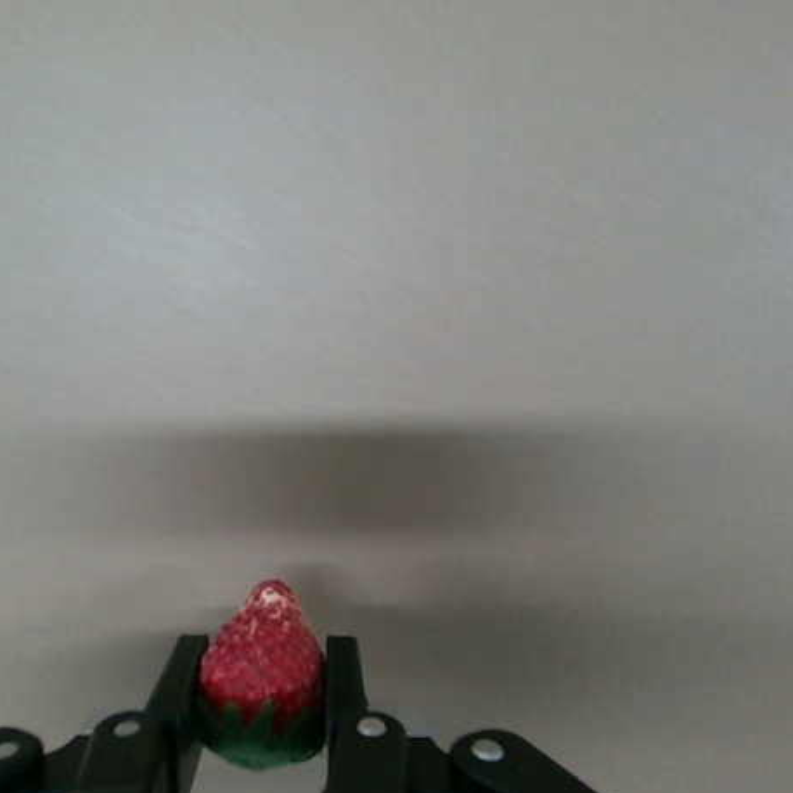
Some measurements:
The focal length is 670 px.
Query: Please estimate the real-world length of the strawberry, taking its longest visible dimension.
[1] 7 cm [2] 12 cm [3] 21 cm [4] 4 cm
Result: 4
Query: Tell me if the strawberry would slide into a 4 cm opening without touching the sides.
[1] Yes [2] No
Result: 1
